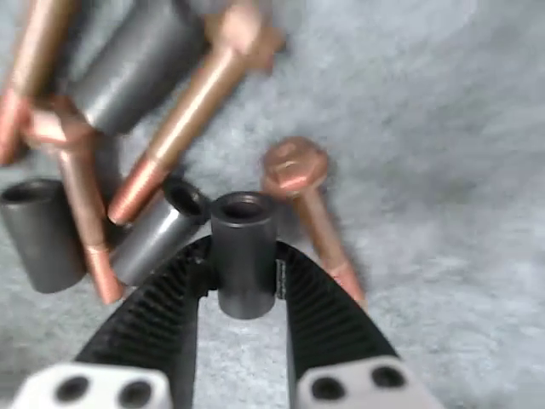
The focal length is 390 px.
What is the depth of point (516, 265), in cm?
13.9
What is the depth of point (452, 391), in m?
0.179
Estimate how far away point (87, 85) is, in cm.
10.0
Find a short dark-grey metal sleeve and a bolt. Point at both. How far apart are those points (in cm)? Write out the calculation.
Short dark-grey metal sleeve: pixel (35, 209), depth ≈ 11.2 cm
Bolt: pixel (295, 162), depth ≈ 11.0 cm
Gap across the image ≈ 7.6 cm
Depth gap = 11.2 - 11.0 = 0.2 cm
Distance = sqrt(gap across the image^2 + depth gap^2) = sqrt(7.6^2 + 0.2^2) = 7.6 cm
